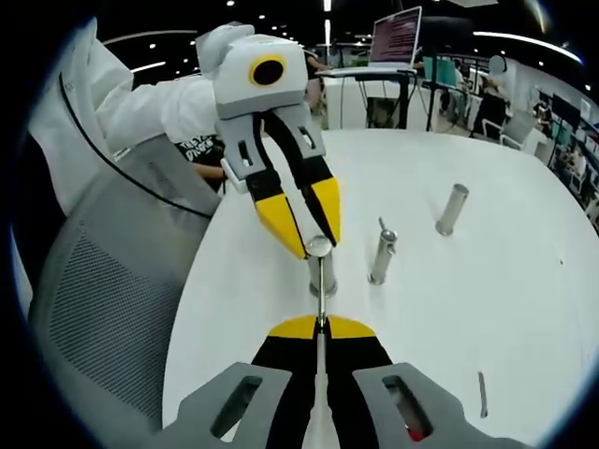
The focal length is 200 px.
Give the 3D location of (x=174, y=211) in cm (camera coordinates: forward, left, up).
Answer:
(23.9, 20.2, 2.6)

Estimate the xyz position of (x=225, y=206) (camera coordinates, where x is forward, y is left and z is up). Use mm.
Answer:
(294, 140, 37)

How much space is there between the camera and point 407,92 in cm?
55.8

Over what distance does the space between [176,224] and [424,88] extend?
213.5 centimetres

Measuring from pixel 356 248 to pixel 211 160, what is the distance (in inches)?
32.15

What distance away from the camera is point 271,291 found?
0.19 m

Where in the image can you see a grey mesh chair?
(112, 310)

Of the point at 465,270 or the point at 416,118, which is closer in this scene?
the point at 465,270

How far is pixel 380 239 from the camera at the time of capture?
0.14 m

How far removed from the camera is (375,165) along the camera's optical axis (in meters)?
0.33

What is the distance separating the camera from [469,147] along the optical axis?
39.5cm

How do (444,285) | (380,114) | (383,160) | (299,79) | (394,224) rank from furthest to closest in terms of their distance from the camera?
1. (380,114)
2. (383,160)
3. (394,224)
4. (444,285)
5. (299,79)

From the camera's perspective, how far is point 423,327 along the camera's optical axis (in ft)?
0.46

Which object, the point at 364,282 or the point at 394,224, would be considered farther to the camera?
the point at 394,224

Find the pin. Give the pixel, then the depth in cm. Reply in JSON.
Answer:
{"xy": [321, 267], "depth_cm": 13.5}

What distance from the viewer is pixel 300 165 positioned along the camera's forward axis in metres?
0.15

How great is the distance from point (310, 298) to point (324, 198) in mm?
95

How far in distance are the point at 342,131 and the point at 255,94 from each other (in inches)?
15.66

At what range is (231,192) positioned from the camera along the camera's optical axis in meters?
0.32
